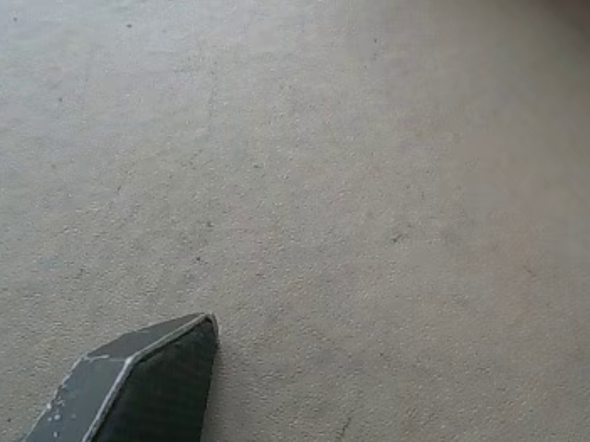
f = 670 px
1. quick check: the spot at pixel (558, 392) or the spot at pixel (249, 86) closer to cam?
spot at pixel (558, 392)
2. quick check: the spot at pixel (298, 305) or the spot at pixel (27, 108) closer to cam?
spot at pixel (298, 305)
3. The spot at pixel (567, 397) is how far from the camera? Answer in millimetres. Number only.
95
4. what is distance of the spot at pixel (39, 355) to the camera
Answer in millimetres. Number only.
103
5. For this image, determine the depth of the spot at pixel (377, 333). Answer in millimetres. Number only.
103
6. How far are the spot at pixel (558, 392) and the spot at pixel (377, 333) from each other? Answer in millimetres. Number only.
30
